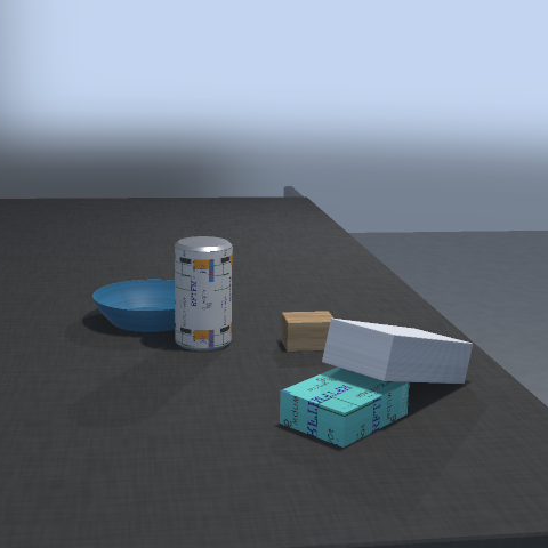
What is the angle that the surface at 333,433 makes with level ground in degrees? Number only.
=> 90
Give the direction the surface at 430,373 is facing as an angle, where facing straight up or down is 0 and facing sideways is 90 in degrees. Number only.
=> 90
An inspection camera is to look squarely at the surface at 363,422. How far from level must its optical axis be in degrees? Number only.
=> 0
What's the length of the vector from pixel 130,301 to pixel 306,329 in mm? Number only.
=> 276
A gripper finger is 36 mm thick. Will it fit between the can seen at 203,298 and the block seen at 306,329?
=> yep
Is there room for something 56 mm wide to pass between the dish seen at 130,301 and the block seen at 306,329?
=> yep
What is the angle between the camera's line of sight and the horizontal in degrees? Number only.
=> 14
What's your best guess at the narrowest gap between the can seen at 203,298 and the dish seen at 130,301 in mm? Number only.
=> 6
